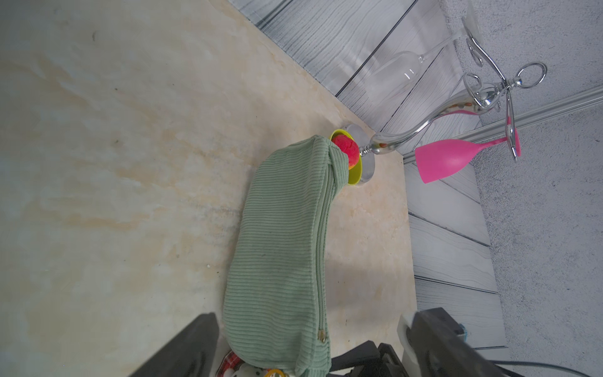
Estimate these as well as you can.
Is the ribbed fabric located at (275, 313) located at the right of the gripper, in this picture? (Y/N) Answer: N.
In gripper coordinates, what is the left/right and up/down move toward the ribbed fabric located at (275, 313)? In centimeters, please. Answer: 3.6 centimetres to the left, then 11.8 centimetres down.
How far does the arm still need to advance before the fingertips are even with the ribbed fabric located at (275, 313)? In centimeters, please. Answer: 9.0 centimetres.
